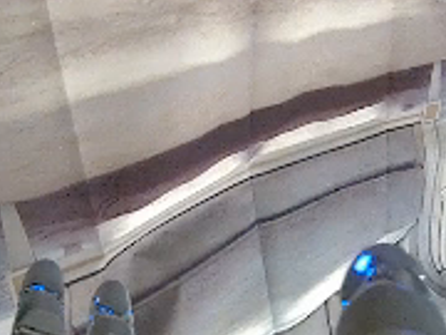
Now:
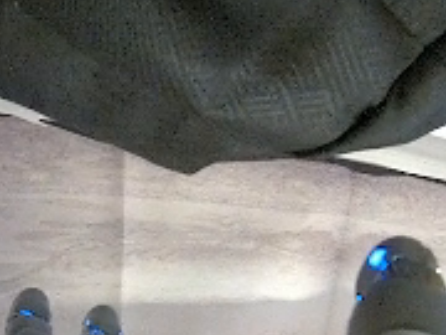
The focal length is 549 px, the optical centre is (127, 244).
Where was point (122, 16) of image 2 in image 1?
out of view
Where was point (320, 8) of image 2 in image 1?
out of view
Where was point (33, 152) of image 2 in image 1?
out of view
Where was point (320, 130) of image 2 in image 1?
out of view
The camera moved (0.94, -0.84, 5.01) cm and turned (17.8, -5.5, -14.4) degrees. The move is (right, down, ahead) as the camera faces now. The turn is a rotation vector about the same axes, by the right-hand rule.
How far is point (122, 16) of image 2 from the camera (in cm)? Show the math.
Match in image 1: out of view, so can't triangulate
Estimated depth ≈ 15.3 cm
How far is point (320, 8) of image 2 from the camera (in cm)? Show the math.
Match in image 1: out of view, so can't triangulate
Estimated depth ≈ 16.4 cm
